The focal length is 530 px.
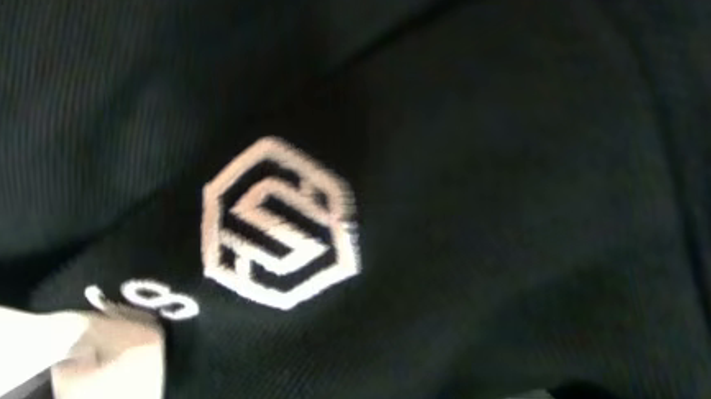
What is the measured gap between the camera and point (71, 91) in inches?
3.37

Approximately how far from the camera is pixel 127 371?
0.086 metres

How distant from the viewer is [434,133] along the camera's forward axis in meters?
0.082

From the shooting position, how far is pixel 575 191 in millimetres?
80

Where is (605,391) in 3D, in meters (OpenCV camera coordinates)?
(0.036, 0.028, 0.081)

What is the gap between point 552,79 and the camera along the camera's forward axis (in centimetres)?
8.0

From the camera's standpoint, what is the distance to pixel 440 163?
8.2 centimetres

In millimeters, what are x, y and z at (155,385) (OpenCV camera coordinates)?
(-34, 32, 88)

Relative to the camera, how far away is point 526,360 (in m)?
0.085

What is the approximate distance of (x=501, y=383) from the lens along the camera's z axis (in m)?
0.087

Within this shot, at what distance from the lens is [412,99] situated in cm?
8.2

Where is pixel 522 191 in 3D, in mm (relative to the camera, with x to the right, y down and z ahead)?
(24, -1, 81)
